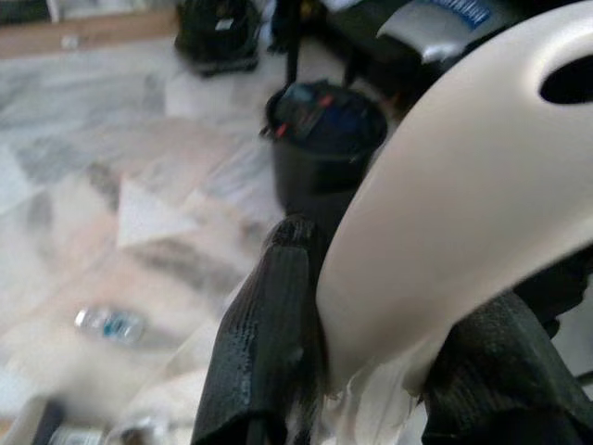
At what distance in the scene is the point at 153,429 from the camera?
0.673 metres

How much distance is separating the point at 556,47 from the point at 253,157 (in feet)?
3.598

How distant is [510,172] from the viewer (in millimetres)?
75

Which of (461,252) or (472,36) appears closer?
(461,252)

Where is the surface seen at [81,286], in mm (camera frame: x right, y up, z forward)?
(-487, -157, 848)

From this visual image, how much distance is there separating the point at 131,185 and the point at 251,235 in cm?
37.9

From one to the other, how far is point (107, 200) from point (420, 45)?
84.5 cm

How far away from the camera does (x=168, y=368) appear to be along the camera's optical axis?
748 mm

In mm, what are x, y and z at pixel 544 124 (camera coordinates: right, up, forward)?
(47, 17, 71)

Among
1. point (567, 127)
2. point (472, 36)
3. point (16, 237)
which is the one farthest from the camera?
point (16, 237)

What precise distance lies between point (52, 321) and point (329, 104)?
774mm

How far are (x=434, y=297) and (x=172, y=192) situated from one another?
102.2 cm

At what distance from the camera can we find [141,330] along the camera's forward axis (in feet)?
2.604

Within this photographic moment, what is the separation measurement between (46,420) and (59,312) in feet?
0.813

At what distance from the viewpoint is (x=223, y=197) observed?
103.3 cm

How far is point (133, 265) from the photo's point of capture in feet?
2.913

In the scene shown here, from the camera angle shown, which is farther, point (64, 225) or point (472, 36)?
point (64, 225)

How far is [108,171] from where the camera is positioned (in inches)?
42.22

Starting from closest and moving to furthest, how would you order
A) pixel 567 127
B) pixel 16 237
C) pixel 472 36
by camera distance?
pixel 567 127 < pixel 472 36 < pixel 16 237

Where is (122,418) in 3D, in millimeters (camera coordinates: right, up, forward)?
(-316, -370, 684)

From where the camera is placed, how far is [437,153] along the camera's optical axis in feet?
0.266

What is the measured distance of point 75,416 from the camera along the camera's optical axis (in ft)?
2.242

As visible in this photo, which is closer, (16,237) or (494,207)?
(494,207)
